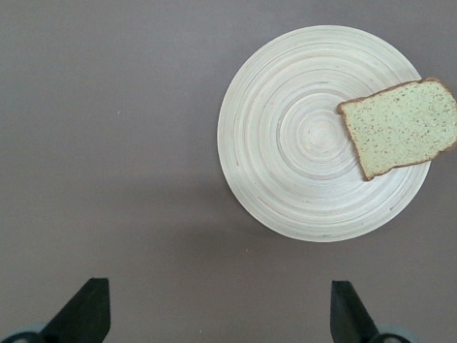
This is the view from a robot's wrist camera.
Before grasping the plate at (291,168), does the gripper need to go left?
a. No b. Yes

a

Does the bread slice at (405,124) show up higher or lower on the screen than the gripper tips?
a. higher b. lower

a

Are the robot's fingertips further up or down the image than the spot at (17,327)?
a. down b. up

b

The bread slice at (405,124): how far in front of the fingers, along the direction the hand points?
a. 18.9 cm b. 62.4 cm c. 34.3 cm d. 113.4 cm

c

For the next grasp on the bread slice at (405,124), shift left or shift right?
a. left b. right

b

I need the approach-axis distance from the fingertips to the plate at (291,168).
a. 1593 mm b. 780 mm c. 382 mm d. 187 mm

c

